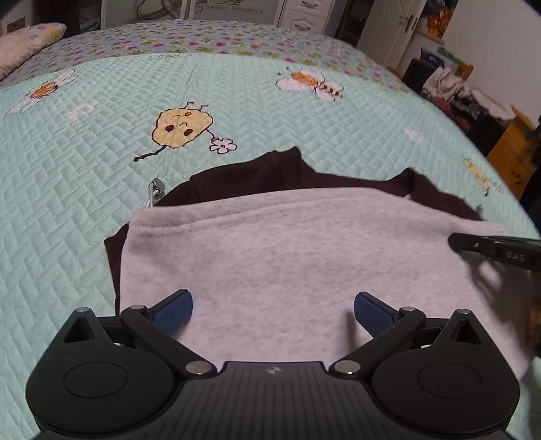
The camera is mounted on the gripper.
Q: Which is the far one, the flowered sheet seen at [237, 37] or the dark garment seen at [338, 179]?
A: flowered sheet
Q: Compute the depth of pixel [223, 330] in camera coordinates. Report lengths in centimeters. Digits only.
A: 13.7
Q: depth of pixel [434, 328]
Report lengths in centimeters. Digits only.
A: 8.2
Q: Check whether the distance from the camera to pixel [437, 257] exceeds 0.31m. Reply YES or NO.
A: NO
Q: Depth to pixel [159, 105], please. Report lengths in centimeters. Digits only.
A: 29.0
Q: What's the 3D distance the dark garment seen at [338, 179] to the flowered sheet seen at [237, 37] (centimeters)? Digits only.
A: 73.8
